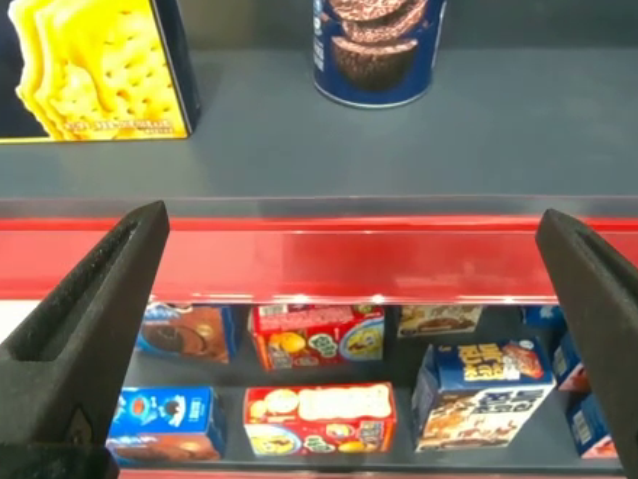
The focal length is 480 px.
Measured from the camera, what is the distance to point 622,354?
0.09 meters

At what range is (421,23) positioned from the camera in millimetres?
208

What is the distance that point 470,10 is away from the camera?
295mm

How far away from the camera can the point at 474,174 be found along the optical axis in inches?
8.23

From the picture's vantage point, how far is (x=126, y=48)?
0.19 meters

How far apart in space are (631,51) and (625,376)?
0.25 metres

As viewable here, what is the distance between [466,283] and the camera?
208mm

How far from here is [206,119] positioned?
23.4cm

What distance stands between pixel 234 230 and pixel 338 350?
1.229 ft

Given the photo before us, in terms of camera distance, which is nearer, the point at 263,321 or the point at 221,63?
the point at 221,63

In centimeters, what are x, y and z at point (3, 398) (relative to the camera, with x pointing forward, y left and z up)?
(7.0, 4.8, -2.4)

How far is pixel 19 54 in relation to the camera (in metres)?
0.19

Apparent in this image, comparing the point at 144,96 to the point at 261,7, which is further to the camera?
the point at 261,7

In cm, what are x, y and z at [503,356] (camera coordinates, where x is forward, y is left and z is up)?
(41.4, -16.2, -10.3)

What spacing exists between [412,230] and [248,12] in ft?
0.61

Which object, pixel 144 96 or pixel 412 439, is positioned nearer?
pixel 144 96

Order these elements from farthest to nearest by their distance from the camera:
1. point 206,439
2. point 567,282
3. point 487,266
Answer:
point 206,439
point 487,266
point 567,282

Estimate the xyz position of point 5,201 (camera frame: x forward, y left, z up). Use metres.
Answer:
(0.198, 0.133, 0.016)

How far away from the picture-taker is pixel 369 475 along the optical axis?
19.23 inches

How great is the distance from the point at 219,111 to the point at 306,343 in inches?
13.56

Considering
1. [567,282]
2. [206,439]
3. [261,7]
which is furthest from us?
[206,439]

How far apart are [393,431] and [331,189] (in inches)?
13.39

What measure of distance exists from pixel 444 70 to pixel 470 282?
12.0 centimetres
